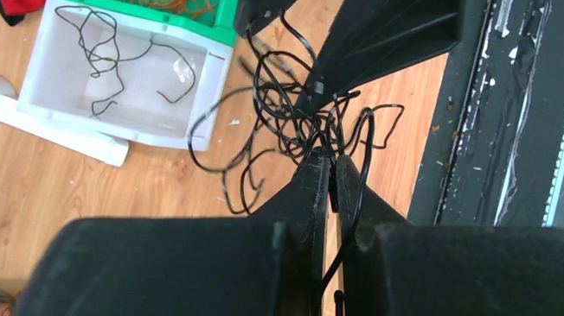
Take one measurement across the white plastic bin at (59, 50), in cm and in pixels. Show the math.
Physical size ≈ 12.0 cm
Edges: (110, 135), (140, 18)
Size in pixels = sqrt((140 - 110)^2 + (135 - 18)^2) = 121 px
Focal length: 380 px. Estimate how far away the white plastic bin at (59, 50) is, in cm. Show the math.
Distance from the camera = focal length * physical size / size in pixels = 380 * 12.0 / 121 = 37.7 cm
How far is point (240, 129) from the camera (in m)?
0.444
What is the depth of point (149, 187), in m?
0.441
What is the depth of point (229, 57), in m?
0.420
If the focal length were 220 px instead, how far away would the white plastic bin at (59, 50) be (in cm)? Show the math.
Distance from the camera = focal length * physical size / size in pixels = 220 * 12.0 / 121 = 21.8 cm
